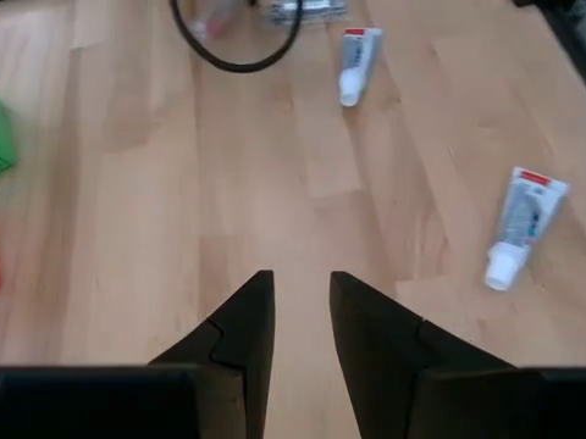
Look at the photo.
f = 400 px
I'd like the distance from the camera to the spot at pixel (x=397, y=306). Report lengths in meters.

0.083 m.

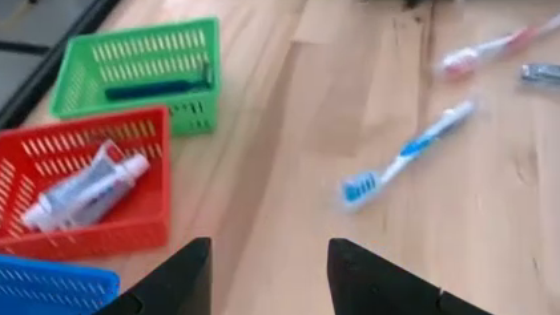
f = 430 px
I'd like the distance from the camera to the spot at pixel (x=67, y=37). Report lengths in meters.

0.497 m.

